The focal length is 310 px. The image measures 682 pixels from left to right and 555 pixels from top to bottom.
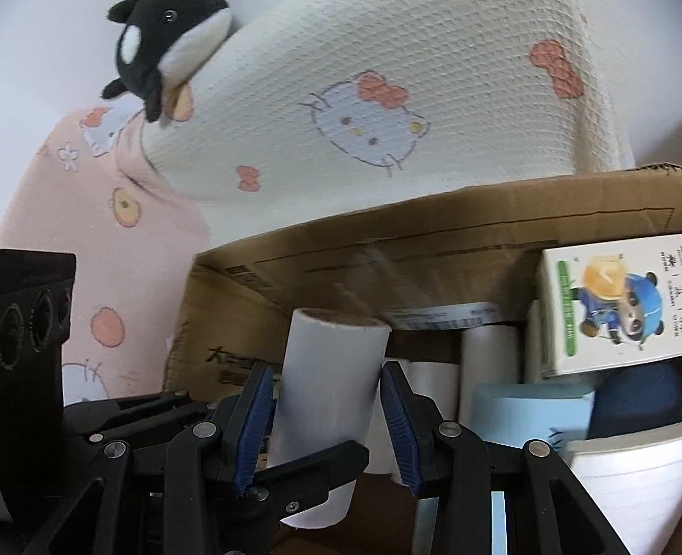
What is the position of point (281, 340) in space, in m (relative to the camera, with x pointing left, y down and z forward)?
(0.051, 0.054, 0.260)

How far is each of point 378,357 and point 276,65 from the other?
256mm

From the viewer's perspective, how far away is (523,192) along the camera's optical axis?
0.107m

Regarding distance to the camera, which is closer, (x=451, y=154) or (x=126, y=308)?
(x=451, y=154)

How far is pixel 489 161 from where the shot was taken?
290 mm

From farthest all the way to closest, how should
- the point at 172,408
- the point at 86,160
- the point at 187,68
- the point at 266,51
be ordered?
the point at 86,160 > the point at 187,68 > the point at 266,51 > the point at 172,408

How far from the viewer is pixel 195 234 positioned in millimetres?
496

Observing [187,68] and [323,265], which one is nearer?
[323,265]

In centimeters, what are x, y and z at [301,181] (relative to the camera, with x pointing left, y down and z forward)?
(4.8, -12.2, 37.8)

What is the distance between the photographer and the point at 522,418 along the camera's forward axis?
0.107 metres

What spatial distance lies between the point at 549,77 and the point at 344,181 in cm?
26.6

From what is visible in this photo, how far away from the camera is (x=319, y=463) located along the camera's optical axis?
9.6 centimetres

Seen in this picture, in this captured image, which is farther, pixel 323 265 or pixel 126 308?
pixel 126 308

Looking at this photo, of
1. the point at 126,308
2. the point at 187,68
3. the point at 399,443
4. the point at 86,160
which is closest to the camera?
the point at 399,443

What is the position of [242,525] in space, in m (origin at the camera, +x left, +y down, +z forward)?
(0.028, 0.072, 0.066)

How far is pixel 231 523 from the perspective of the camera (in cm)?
6.5

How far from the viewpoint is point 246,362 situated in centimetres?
22.3

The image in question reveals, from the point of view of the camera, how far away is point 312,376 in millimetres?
114

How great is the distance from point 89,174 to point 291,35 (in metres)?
0.394

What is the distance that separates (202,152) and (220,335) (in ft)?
0.794

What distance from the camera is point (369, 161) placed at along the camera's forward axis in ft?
1.112

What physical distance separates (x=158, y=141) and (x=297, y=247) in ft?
0.946

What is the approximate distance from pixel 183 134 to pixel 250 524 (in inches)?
14.47
